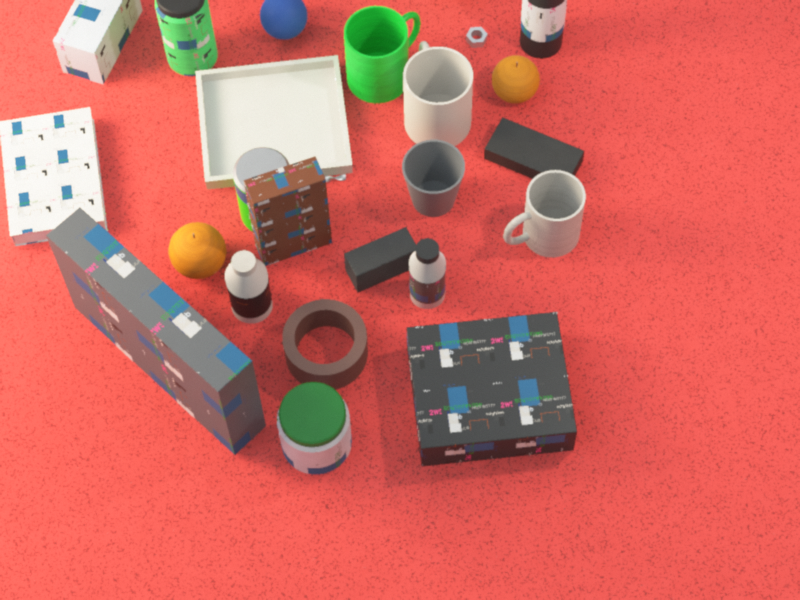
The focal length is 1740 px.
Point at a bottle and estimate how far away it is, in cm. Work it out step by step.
Pixel: (427, 274)
Edges: (409, 273), (445, 273)
Size in pixels = 445 − 409 = 36 px
Actual size ≈ 4.5 cm
Distance from the camera = focal length × actual size / size in pixels = 1740 × 4.5 / 36 = 217.5 cm
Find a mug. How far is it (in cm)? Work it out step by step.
Pixel: (378, 40)
Edges: (345, 49), (408, 59)
Size in pixels = √((408 − 345)² + (59 − 49)²) = 64 px
Actual size ≈ 8.7 cm
Distance from the camera = focal length × actual size / size in pixels = 1740 × 8.7 / 64 = 236.5 cm
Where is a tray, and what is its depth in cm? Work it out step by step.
Pixel: (273, 115)
Edges: (201, 130), (345, 114)
Size in pixels = √((345 − 201)² + (130 − 114)²) = 145 px
Actual size ≈ 19.9 cm
Distance from the camera = focal length × actual size / size in pixels = 1740 × 19.9 / 145 = 238.8 cm
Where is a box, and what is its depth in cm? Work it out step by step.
Pixel: (289, 210)
Edges: (251, 224), (327, 198)
Size in pixels = √((327 − 251)² + (224 − 198)²) = 80 px
Actual size ≈ 10.1 cm
Distance from the camera = focal length × actual size / size in pixels = 1740 × 10.1 / 80 = 219.7 cm
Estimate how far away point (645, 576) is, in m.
2.09
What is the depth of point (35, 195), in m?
2.31
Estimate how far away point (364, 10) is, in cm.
234.2
